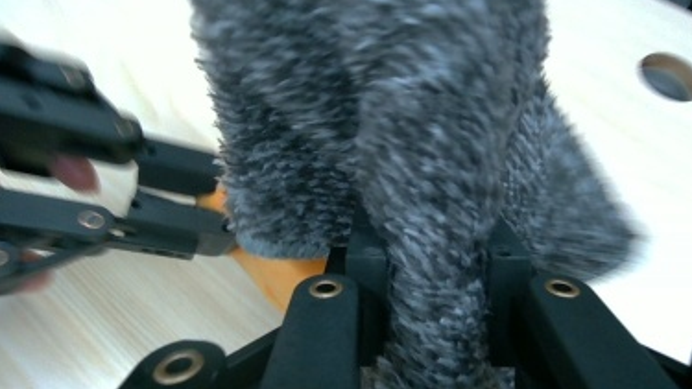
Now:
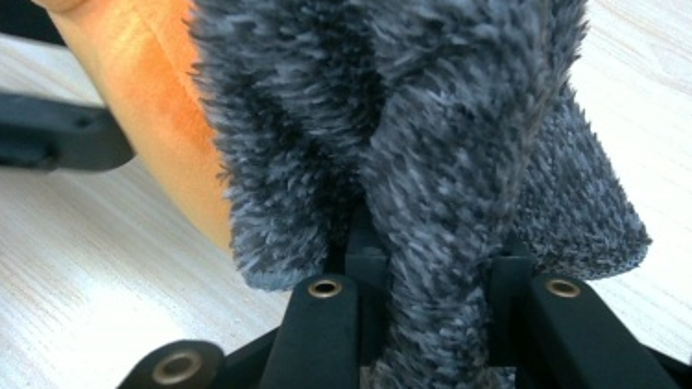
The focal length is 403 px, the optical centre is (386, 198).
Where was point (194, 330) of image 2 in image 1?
hidden
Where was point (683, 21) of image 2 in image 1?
[661, 131]
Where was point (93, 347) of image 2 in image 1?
hidden
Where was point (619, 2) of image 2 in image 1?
[611, 111]
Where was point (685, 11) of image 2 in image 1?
[662, 123]
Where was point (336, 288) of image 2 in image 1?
on the gripper
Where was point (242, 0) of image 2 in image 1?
moved
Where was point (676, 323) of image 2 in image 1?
hidden
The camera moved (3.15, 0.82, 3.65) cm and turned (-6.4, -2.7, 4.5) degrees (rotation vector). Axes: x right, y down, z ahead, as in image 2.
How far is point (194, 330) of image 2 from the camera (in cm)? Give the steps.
Match in image 1: hidden, so can't triangulate
Depth ~ 16.4 cm
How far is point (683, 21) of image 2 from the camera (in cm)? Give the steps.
Match in image 1: (661, 131)
Lens distortion: small
Corrected for the turn = (661, 131) rotated by (6.4, 2.7, -4.5) degrees = (690, 57)
Shift in y = 57 - 21 = 36 px
Pixels from centre = 57 - 198 = -141 px
Depth = (focal length * move down - pixels from centre * move ahead) / shift = (403 * 0.82 - (-141) * 3.65) / 36 = (330.46 - (-514.65)) / 36 = 845.11 / 36 = 23.5 cm
